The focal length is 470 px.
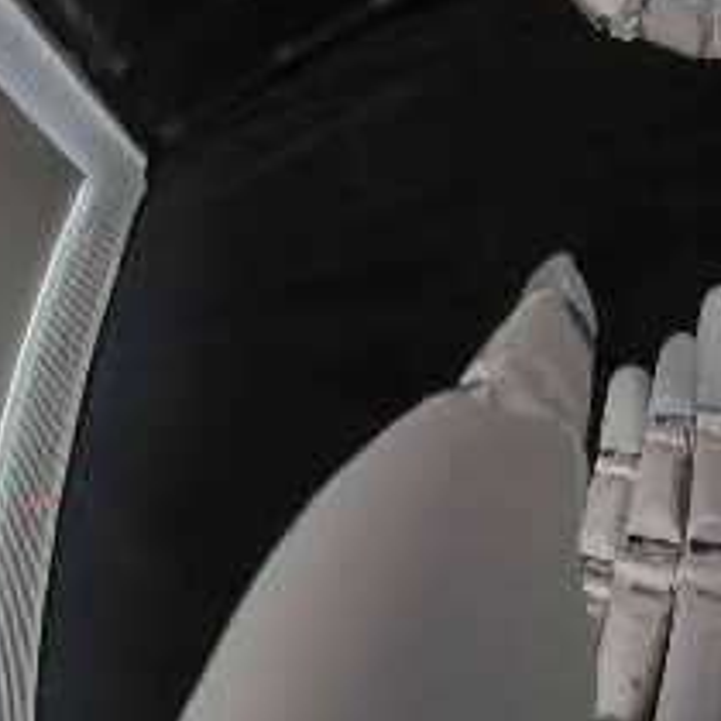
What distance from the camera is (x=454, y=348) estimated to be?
0.787 metres

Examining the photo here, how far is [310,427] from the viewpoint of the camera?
886mm

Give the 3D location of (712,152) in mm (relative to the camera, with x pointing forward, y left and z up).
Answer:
(675, -615, 339)

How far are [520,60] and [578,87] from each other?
0.214 metres

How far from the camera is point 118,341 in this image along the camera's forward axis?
1488 mm

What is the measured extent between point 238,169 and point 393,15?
0.694 metres

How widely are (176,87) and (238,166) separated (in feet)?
1.923

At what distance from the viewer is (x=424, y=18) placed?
1462 mm

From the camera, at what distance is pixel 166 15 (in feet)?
5.276

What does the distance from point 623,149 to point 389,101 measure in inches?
27.69

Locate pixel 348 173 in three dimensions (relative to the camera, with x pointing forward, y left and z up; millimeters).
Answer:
(1215, 41, 389)

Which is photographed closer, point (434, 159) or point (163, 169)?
point (434, 159)

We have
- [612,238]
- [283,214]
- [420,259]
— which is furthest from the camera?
[283,214]

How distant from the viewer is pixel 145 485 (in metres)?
1.088

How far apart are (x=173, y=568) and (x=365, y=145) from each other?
3.078 ft

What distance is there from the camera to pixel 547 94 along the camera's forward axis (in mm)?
975

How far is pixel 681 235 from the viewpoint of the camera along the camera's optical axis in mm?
637

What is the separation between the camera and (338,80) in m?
1.524

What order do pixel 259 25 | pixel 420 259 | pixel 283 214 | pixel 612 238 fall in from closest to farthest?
pixel 612 238, pixel 420 259, pixel 283 214, pixel 259 25

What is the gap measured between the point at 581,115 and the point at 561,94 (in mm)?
93

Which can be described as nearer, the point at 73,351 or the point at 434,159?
the point at 434,159

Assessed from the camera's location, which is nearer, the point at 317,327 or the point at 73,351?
the point at 317,327

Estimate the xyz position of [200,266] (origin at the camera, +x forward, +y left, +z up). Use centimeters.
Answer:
(139.9, 48.1, 23.1)
